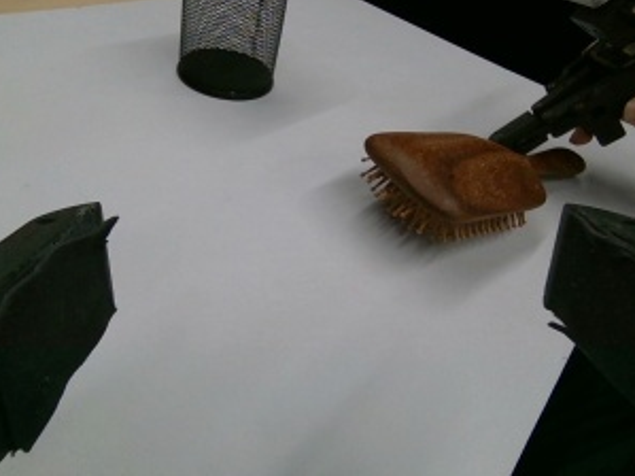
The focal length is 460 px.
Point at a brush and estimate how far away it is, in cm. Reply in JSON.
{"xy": [453, 183], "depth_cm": 27.3}
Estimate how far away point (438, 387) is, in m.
0.217
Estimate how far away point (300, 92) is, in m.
0.413
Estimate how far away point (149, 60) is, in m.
0.396
